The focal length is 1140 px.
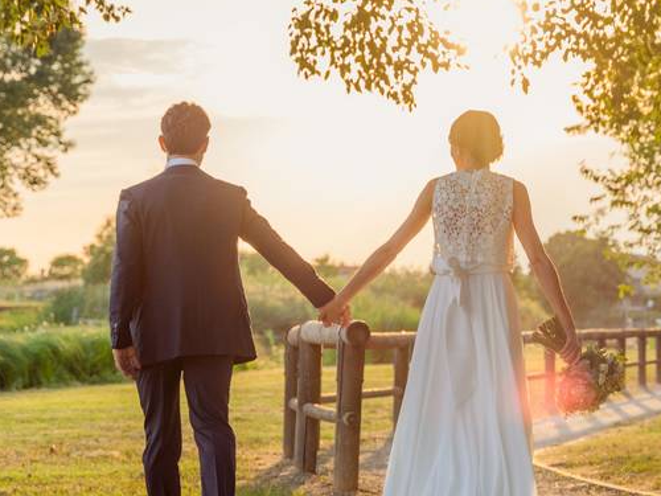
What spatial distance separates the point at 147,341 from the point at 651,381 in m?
19.9

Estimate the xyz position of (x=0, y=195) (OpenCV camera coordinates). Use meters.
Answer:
(-12.40, -1.98, 43.17)

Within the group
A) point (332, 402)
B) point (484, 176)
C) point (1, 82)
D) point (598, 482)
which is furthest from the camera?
point (1, 82)

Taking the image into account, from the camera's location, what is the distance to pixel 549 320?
610 centimetres

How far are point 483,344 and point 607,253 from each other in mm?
16639

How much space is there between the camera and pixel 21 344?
67.1 ft

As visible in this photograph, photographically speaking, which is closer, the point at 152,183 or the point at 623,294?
the point at 152,183

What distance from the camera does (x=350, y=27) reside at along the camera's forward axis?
32.9ft

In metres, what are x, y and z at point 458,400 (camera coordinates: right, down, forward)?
(0.63, 0.75, 5.55)

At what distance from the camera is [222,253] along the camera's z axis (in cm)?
569

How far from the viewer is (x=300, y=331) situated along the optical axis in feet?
29.5

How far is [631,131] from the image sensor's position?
12.3m

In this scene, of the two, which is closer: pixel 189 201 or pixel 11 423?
pixel 189 201

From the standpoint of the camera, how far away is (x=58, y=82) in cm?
4109

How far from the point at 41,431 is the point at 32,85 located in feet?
100

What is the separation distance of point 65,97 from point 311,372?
34.7 m

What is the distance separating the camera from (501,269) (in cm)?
565

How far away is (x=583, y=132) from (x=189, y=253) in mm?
15935

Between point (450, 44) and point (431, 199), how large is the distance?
175 inches

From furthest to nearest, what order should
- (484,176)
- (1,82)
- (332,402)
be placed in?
(1,82), (332,402), (484,176)

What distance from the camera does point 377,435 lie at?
12.2m

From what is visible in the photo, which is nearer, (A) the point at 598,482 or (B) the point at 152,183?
(B) the point at 152,183

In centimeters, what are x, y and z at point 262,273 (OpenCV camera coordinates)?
(-228, 85, 3824)
